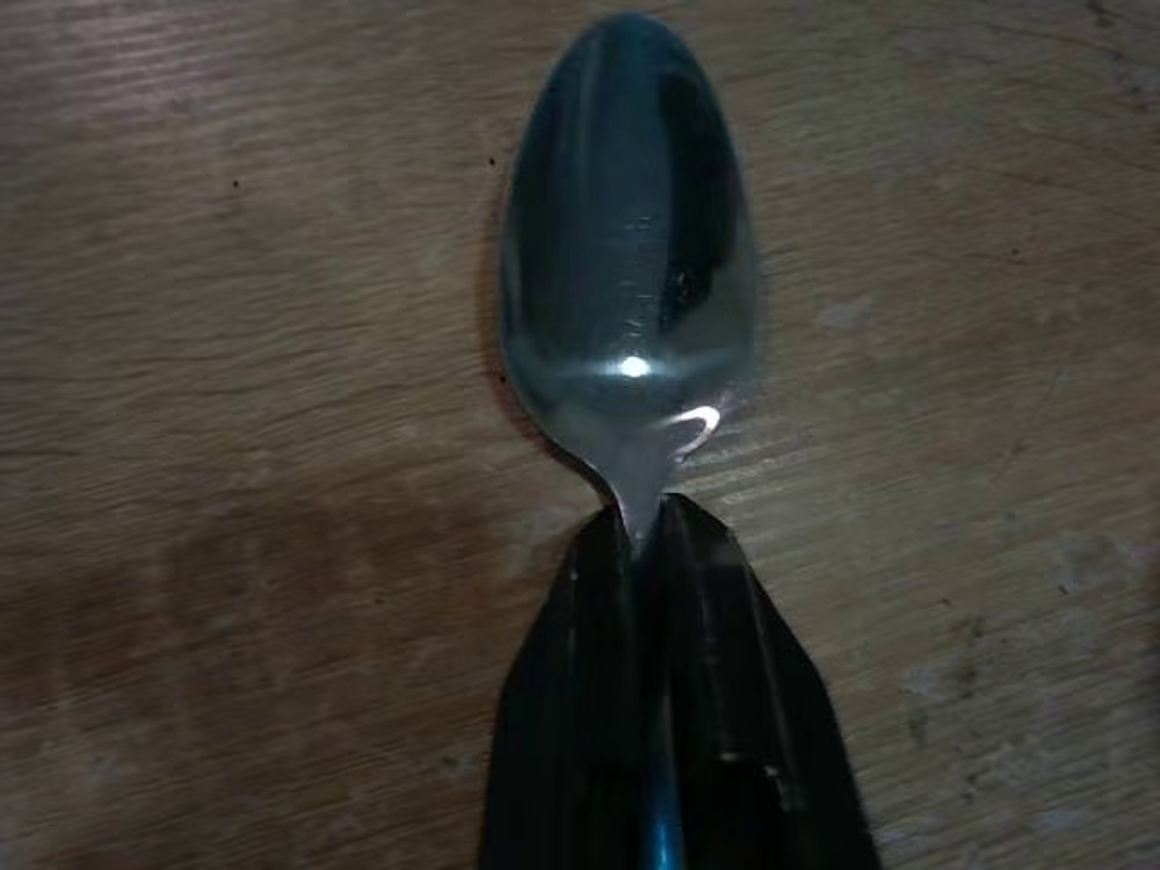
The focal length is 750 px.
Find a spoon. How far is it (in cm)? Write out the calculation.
Position in the image: (626, 243)
Edges: (501, 282), (757, 288)
Size in pixels = √((757 − 501)² + (288 − 282)²) = 256 px
True size ≈ 3.6 cm
Distance from the camera = focal length × true size ÷ size in pixels = 750 × 3.6 ÷ 256 = 10.5 cm
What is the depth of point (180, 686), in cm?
9.6
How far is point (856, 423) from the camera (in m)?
0.110
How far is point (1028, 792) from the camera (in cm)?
10.6
